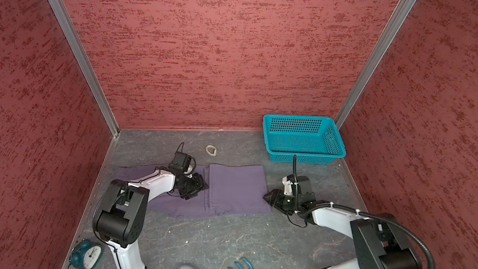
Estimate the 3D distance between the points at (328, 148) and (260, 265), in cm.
66.3
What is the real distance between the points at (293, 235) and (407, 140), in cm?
52.6
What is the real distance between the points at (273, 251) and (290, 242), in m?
0.079
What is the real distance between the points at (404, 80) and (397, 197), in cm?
42.3
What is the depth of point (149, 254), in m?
0.835
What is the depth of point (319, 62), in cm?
97.0
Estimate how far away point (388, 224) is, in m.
0.480
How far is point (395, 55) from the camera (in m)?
0.861
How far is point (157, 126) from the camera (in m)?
1.263
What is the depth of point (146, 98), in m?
1.114
